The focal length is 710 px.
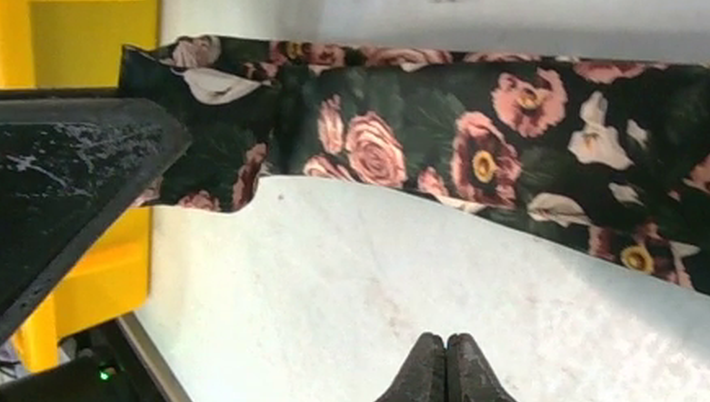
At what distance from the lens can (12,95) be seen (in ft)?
0.522

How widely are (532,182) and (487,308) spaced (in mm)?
49

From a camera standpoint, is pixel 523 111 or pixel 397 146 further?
pixel 397 146

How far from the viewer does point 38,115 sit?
15.2 centimetres

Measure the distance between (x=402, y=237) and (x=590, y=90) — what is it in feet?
0.279

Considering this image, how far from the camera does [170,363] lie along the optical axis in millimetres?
380

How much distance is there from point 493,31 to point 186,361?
10.29 inches

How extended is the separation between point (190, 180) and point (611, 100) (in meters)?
0.103

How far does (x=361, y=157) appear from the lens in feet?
0.614

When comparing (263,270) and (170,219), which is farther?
(170,219)

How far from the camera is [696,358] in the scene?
134 millimetres

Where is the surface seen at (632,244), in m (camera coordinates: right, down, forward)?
(0.055, 0.008, 0.132)

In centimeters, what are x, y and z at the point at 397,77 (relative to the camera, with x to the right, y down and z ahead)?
(1.1, -2.9, 16.9)

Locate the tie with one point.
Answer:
(568,147)

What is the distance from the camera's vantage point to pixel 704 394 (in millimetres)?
134

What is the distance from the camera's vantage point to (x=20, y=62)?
25.5 cm

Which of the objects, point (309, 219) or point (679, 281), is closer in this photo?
point (679, 281)

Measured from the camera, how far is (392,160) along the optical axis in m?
0.179
